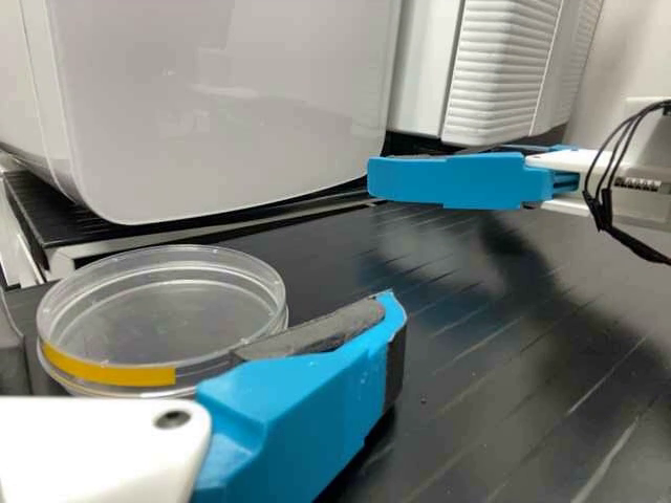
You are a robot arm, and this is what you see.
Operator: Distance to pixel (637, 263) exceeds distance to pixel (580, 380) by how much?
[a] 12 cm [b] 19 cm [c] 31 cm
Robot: a
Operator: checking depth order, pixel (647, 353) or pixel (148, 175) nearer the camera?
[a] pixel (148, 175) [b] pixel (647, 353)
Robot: b
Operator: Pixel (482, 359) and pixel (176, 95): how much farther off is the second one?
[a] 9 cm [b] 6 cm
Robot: b
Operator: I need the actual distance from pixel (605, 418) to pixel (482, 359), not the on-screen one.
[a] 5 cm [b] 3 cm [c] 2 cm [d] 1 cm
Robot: a
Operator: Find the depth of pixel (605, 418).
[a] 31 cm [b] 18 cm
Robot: b
